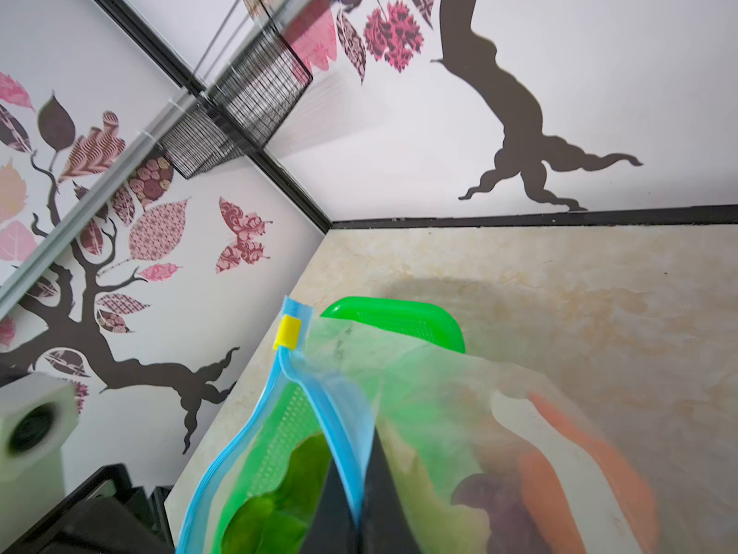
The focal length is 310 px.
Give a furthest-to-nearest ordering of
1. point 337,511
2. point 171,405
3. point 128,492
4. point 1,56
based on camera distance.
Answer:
point 171,405
point 1,56
point 128,492
point 337,511

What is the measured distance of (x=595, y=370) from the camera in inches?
13.50

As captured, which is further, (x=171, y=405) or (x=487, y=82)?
(x=171, y=405)

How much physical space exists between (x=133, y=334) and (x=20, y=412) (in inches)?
25.14

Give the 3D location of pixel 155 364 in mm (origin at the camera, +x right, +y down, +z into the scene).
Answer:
(-483, 183, 686)

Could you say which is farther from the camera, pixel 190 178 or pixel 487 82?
pixel 190 178

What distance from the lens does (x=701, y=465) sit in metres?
0.27

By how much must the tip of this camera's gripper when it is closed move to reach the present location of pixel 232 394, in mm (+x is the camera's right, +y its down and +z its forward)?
(-318, 208, 628)

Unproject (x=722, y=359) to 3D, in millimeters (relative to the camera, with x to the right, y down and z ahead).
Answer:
(312, 68, 292)

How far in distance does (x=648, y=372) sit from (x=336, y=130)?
22.22 inches

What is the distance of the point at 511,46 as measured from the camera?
1.159 feet

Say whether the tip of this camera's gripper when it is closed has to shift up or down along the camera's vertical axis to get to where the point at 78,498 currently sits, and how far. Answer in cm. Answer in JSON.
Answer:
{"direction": "down", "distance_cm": 7.1}

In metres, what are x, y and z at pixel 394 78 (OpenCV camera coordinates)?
(0.036, -0.278, 0.453)

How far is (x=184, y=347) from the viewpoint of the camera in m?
0.72

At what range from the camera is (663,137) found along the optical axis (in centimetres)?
35.4

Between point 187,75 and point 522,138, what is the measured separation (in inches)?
26.51

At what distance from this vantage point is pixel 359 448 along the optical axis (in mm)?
82

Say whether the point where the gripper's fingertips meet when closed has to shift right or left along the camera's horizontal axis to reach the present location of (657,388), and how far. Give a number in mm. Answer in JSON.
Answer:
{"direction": "right", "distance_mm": 274}

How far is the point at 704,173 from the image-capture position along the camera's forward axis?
36.1cm

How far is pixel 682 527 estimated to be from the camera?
0.848 ft

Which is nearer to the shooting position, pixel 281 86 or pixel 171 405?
pixel 281 86

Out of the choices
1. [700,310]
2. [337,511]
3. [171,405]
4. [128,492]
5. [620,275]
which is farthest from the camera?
[171,405]

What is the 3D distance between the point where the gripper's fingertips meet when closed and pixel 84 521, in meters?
0.16

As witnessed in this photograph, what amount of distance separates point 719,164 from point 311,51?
536 mm

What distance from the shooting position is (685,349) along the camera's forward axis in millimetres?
310

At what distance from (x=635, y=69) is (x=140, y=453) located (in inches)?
40.62

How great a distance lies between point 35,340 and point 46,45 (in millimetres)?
501
